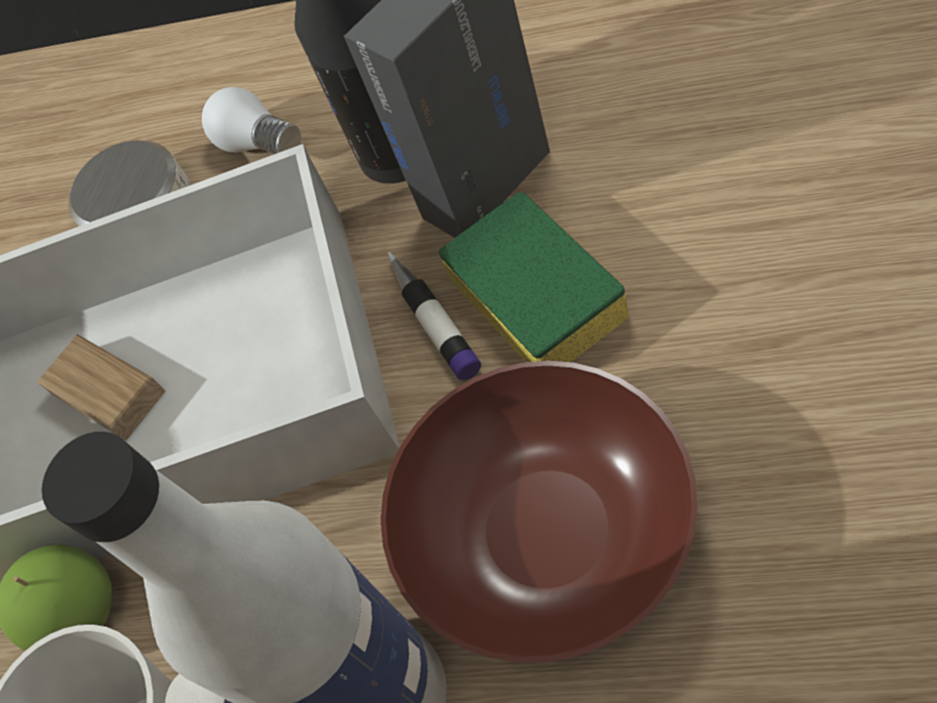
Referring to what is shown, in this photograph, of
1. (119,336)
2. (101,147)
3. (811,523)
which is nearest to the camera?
(811,523)

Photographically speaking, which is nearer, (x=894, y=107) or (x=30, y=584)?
(x=30, y=584)

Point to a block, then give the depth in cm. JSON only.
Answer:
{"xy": [101, 387], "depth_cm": 68.7}

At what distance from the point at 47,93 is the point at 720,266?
1.936ft

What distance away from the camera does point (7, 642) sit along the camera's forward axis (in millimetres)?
637

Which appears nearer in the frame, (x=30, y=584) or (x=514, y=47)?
(x=30, y=584)

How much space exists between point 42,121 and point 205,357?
1.022 ft

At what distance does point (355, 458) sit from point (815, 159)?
0.35m

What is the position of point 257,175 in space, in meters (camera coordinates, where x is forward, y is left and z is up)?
(0.689, 0.139, 0.116)

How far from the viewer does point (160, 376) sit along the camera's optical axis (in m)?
0.71

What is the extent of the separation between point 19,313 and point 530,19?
1.429 ft

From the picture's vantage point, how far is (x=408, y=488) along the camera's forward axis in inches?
23.30

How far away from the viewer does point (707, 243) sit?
667 millimetres

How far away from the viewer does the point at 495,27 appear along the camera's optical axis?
61.7cm

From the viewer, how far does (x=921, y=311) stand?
611mm

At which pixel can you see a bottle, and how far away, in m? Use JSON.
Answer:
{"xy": [242, 587], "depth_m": 0.373}

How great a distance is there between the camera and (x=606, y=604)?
21.81 inches

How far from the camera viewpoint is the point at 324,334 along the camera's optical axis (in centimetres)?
69.5

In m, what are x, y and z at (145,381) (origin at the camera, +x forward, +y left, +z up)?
(0.681, 0.210, -0.019)
